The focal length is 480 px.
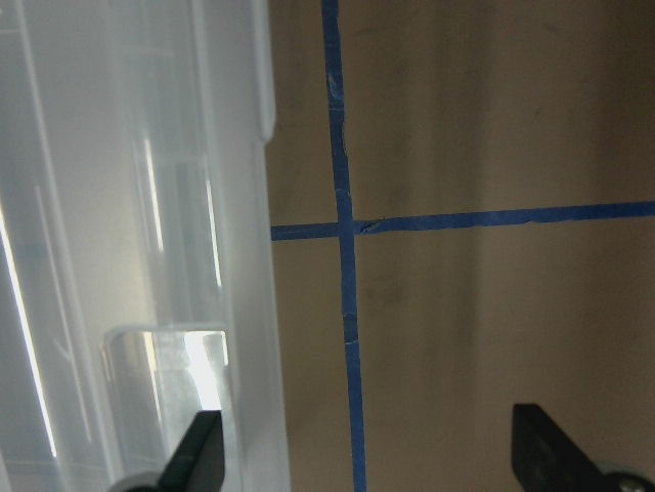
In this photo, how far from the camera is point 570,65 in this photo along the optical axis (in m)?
0.288

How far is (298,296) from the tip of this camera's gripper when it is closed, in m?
0.177

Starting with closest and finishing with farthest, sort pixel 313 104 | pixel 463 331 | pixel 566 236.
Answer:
pixel 313 104 < pixel 566 236 < pixel 463 331

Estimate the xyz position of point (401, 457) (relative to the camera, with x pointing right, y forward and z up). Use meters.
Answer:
(0.056, 0.369, -0.164)

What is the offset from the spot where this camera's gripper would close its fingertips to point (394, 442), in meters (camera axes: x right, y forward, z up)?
(0.038, 0.205, -0.093)

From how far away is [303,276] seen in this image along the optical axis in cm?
32.8

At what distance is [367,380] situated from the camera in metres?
0.350

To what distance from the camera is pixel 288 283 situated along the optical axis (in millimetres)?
329

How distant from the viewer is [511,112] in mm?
296

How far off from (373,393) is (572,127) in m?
0.226

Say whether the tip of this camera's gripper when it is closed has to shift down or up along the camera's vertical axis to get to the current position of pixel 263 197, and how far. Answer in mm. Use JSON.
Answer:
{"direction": "up", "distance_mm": 90}

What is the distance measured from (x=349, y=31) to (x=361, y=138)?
6.3cm

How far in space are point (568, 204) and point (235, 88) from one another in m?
0.226

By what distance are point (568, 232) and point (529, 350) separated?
8.9cm

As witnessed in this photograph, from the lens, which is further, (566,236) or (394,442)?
(394,442)

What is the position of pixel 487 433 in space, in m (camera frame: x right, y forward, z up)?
(0.120, 0.362, -0.142)

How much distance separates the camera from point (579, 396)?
1.154 feet

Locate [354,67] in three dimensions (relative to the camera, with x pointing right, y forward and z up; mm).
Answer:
(15, 290, 109)

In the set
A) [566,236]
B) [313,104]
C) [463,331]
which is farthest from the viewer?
[463,331]

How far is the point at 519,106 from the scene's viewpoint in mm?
295

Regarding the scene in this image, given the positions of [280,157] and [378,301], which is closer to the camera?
[280,157]

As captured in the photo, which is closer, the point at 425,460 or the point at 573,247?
the point at 573,247

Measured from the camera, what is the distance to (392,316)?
336 millimetres

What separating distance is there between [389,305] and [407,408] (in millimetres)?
85

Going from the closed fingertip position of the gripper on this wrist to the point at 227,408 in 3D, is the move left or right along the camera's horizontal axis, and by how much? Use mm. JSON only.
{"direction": "left", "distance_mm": 84}

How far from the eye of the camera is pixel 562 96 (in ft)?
0.962
